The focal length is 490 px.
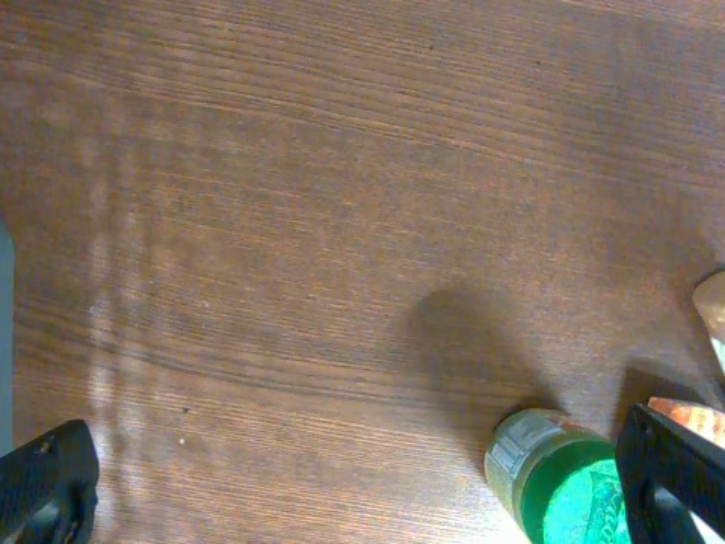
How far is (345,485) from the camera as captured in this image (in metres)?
0.301

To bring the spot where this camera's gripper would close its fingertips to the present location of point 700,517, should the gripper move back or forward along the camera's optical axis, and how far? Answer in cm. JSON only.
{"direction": "back", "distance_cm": 2.9}

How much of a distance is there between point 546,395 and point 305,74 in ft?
0.816

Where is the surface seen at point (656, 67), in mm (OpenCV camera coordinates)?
(187, -131, 317)

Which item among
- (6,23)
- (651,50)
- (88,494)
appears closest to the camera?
(88,494)

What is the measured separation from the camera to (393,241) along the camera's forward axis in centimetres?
30.3

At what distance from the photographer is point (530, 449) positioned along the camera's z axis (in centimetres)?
25.8

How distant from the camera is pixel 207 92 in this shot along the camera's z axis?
294mm

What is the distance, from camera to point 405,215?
0.996ft

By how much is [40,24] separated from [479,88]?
10.62 inches

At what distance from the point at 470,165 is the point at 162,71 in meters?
0.197

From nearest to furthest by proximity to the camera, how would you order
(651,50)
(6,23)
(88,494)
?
(88,494) → (6,23) → (651,50)

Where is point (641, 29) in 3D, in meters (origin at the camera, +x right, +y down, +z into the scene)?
(0.177, -0.154, 0.316)

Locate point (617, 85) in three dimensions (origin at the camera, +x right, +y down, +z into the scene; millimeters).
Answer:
(161, -118, 315)

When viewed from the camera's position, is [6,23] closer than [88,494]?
No

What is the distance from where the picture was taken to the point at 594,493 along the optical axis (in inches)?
8.77

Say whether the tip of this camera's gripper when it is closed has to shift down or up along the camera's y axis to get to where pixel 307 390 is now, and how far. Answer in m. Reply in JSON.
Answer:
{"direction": "down", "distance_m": 0.038}

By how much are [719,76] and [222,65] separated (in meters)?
0.315

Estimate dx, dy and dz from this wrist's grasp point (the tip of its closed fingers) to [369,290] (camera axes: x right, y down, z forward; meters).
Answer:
(0.008, -0.022, 0.207)

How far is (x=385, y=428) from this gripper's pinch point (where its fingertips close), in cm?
21.7

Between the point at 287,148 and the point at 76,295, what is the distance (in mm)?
155

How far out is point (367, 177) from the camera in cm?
30.2

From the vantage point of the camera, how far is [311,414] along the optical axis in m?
0.299

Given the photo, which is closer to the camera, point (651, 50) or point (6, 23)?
point (6, 23)

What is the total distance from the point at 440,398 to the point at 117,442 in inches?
7.80

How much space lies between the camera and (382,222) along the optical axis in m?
0.303
